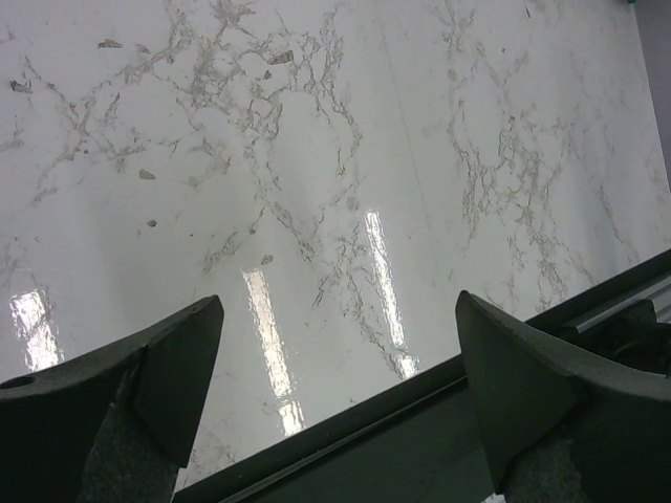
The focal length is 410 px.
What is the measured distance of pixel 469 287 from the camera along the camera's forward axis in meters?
0.424

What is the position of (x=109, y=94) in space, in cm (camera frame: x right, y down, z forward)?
(-15.6, -10.7, 27.5)

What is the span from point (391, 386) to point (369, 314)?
69 millimetres

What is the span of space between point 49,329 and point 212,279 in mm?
103

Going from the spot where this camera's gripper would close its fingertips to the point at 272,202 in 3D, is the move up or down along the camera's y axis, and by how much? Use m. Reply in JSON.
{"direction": "up", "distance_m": 0.059}

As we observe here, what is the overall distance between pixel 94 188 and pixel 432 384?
32.7cm

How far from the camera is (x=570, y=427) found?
75mm

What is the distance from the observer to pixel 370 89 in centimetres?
38.0

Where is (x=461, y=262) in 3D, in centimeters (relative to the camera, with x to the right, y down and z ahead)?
(12.4, 1.0, 42.1)

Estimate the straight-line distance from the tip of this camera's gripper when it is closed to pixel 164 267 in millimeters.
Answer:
182

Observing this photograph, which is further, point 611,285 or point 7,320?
point 611,285

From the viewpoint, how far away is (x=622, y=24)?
616 mm

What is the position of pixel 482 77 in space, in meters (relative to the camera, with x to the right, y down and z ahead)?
(0.158, -0.197, 0.456)

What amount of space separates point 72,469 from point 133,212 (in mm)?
239

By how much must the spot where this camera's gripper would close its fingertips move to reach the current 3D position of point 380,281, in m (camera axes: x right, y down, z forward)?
(0.037, 0.007, 0.221)

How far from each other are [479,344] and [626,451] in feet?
0.209

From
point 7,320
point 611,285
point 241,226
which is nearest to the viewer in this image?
point 7,320

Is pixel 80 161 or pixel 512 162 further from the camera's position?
pixel 512 162

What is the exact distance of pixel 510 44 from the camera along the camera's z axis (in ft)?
1.587

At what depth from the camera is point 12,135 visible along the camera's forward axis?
0.812 ft

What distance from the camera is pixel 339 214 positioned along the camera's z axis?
0.355 meters

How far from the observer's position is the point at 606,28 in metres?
0.594

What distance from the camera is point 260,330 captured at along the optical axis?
0.314 metres

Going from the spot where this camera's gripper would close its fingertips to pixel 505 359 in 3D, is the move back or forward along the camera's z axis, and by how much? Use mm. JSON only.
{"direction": "back", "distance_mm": 45}

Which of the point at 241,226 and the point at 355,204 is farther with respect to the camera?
the point at 355,204

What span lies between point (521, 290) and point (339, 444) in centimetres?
26.6

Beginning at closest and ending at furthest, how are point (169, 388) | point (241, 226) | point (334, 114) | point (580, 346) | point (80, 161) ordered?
point (169, 388), point (80, 161), point (241, 226), point (334, 114), point (580, 346)
